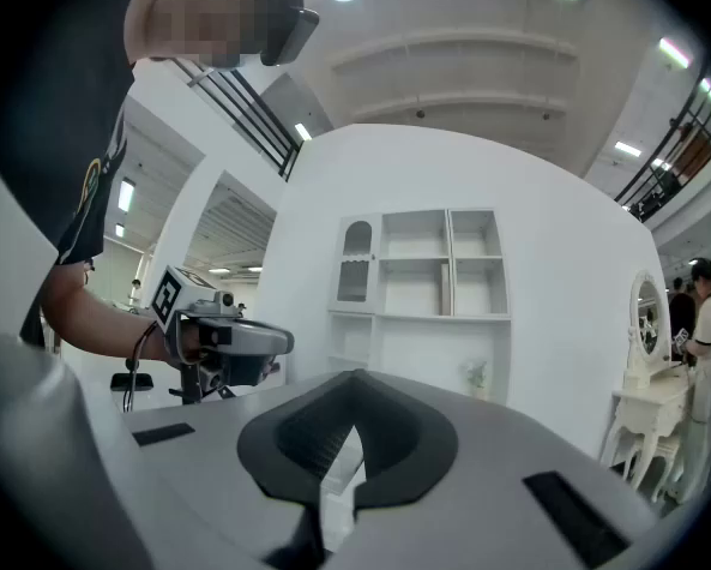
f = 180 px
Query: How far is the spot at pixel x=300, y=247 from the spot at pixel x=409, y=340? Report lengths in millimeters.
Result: Roughly 1250 millimeters.
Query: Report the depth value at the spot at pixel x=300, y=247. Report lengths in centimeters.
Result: 166.7 centimeters or so.
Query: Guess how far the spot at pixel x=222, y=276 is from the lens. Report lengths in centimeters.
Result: 519.6 centimeters from the camera.
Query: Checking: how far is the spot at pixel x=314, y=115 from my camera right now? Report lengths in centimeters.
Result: Maybe 362.9 centimeters.
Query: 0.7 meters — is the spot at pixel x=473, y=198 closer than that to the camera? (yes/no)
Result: No
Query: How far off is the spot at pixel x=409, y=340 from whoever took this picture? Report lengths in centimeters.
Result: I'd estimate 112.3 centimeters.
